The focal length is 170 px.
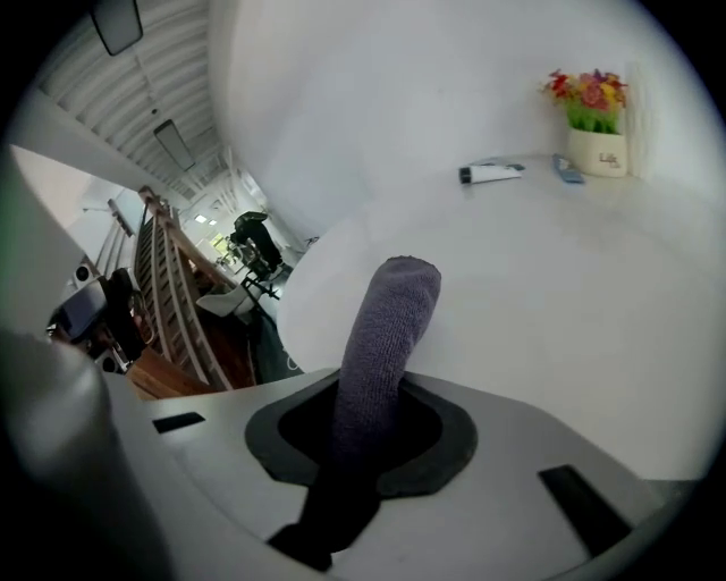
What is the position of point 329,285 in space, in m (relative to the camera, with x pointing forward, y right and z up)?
(0.282, -0.058, 0.003)

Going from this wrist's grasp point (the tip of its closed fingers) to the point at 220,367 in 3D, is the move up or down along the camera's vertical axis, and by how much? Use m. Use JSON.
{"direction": "down", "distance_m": 0.526}

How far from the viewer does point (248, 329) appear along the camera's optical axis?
1.75 metres

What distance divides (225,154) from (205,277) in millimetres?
2204

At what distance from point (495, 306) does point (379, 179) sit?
749 mm

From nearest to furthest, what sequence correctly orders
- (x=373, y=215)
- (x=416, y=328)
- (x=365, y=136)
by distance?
(x=416, y=328), (x=373, y=215), (x=365, y=136)

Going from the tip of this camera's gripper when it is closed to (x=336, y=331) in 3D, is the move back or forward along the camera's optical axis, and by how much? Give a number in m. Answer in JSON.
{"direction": "forward", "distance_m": 0.097}

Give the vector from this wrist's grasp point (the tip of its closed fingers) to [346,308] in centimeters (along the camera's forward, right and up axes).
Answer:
(11.6, -1.7, 2.6)

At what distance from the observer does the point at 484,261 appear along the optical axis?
16.0cm

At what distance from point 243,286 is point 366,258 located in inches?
56.80

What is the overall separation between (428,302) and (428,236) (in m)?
0.17

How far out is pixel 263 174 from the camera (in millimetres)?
1593

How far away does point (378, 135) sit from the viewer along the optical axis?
51.3cm

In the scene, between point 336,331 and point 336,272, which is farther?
point 336,272

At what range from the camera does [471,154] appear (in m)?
0.37

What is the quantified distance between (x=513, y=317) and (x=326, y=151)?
3.400 feet

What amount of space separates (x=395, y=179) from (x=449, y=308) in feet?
2.18

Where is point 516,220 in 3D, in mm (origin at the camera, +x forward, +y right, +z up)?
(171, 197, 86)

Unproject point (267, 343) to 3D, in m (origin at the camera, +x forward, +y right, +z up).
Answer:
(1.655, -1.047, -0.601)

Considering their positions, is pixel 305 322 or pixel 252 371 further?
pixel 252 371

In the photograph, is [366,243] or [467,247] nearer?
[467,247]

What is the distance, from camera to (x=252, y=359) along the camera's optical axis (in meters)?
1.48

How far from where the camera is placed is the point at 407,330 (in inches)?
3.54

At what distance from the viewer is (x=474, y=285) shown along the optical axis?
5.88 inches

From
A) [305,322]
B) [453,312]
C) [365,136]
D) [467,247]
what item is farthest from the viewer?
[365,136]

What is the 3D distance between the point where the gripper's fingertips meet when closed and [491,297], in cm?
13.0

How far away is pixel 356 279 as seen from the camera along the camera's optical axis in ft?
0.83
